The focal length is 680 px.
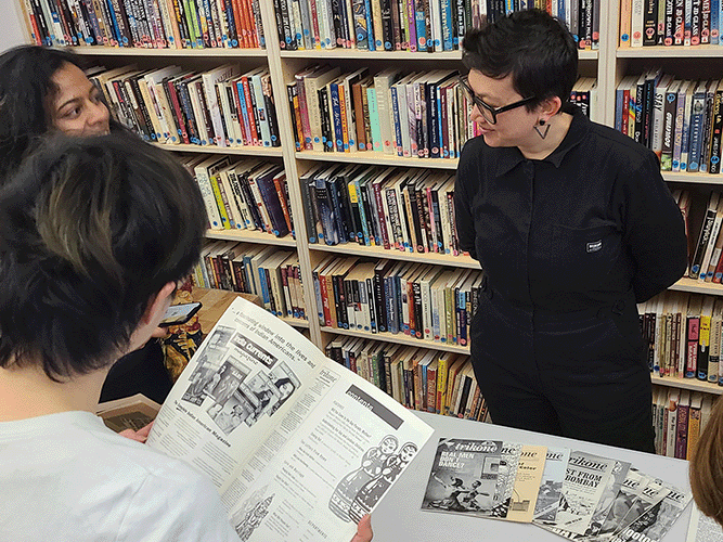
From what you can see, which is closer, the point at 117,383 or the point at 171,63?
the point at 117,383

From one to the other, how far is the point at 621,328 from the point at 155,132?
1799 millimetres

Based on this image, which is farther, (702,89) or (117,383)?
(117,383)

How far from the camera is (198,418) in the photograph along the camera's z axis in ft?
3.50

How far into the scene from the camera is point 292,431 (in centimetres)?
106

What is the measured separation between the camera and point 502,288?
1572 mm

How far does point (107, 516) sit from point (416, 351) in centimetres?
194

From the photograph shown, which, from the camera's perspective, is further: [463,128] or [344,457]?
[463,128]

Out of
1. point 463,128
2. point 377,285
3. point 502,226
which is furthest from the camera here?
point 377,285

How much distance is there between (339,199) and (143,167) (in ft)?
5.31

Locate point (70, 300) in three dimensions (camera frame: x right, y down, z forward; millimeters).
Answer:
(-299, 31, 709)

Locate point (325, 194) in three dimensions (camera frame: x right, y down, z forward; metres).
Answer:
(-0.12, -0.26, 2.33)

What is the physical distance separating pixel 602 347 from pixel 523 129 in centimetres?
54

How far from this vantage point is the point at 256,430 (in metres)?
1.06

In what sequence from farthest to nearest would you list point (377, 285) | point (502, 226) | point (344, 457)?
1. point (377, 285)
2. point (502, 226)
3. point (344, 457)

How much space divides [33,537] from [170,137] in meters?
1.99

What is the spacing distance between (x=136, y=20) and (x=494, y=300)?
5.29 feet

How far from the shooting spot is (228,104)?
2.34 m

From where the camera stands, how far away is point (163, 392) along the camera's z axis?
7.11 feet

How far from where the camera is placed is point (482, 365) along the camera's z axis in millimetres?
1709

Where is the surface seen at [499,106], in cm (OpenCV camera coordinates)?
(29, -34, 139)

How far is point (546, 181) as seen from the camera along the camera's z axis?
57.0 inches

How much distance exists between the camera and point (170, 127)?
8.15 ft
